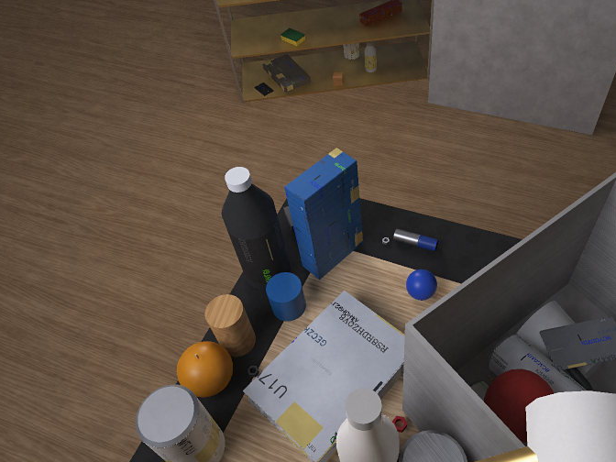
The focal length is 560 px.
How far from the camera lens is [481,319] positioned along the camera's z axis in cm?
61.7

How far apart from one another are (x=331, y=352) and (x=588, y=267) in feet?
1.148

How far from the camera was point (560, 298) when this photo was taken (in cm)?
73.7

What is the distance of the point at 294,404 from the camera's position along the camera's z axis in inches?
26.21

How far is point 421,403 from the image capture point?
593 mm

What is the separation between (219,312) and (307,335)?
11.6 centimetres

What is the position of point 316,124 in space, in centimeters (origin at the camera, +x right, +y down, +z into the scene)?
(3.8, -45.4, 236.5)

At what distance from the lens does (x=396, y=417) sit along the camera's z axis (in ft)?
2.176

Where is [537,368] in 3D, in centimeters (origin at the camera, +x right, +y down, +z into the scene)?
(25.0, 15.1, 59.0)

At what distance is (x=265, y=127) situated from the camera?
2.388 meters

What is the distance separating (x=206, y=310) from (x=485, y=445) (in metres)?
0.371

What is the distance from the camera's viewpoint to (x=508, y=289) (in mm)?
604

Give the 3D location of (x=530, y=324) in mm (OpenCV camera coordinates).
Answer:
(263, 112, 642)

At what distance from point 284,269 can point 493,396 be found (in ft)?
1.163

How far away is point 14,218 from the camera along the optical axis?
7.317 feet

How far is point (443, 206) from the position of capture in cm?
200.8

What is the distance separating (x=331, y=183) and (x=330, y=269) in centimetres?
16.7
